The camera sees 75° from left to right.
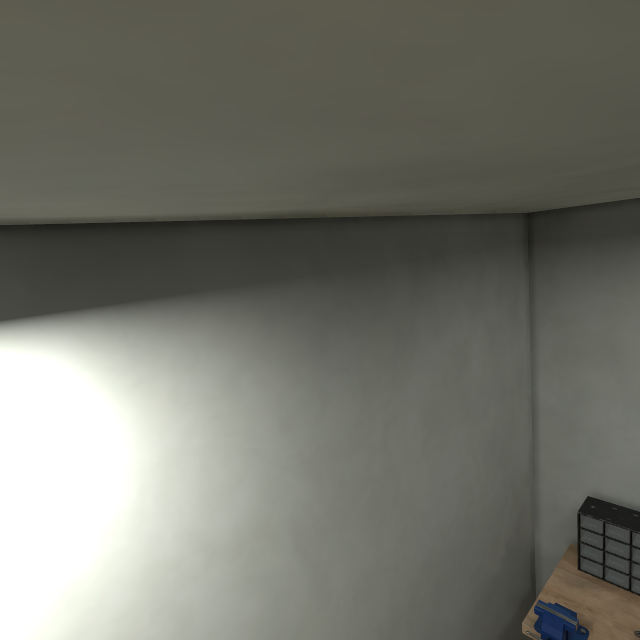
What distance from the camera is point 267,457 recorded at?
1020mm

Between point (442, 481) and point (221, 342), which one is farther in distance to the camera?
point (442, 481)

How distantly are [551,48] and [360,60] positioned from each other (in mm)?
101

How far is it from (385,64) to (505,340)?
1.90m

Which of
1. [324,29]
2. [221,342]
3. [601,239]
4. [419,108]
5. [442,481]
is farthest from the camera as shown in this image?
[601,239]

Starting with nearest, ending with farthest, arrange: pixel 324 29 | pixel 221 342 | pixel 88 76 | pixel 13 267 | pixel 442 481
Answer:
1. pixel 324 29
2. pixel 88 76
3. pixel 13 267
4. pixel 221 342
5. pixel 442 481

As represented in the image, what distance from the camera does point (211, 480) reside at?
3.013 ft

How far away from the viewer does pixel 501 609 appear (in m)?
2.03

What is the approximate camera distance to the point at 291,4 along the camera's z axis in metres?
0.16

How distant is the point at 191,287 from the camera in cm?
86.6

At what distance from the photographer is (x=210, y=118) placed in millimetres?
269

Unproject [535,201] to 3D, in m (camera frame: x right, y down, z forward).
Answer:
(0.675, -0.371, 1.315)

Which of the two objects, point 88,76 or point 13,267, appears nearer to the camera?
point 88,76

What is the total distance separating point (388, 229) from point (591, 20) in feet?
3.67

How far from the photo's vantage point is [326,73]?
0.719 ft

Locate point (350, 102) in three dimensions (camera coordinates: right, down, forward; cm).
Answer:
(1.9, -13.8, 26.6)

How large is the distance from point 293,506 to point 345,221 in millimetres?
773

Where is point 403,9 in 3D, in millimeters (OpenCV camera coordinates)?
(33, -124, 167)

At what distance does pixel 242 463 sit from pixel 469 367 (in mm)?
1077

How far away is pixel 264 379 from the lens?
3.291ft

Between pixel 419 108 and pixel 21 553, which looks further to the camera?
pixel 21 553

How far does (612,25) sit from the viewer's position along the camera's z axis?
198 millimetres

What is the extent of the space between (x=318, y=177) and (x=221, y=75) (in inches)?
12.45
